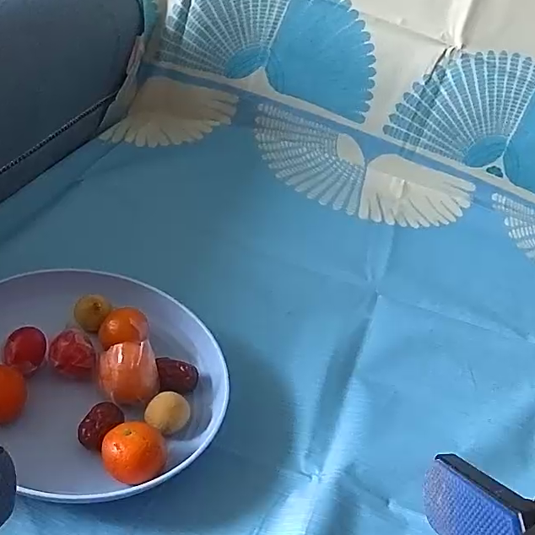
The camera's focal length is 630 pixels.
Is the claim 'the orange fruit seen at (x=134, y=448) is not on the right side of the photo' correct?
yes

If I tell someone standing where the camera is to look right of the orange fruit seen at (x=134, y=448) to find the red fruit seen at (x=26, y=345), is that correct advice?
no

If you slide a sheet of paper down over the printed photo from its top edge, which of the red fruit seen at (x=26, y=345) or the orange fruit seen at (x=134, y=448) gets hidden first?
the red fruit

